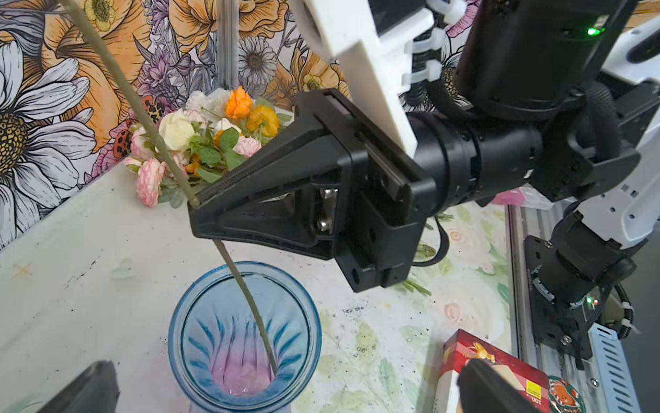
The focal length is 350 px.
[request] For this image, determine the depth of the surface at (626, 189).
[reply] 17.9 in.
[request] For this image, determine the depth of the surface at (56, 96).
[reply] 19.1 in.
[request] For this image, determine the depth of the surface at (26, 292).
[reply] 17.1 in.
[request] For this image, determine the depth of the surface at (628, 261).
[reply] 20.1 in.
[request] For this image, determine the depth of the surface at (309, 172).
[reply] 6.5 in.
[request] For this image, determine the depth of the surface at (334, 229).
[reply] 7.4 in.
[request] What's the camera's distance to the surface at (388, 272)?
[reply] 7.4 in.
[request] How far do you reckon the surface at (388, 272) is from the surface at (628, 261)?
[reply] 18.9 in.
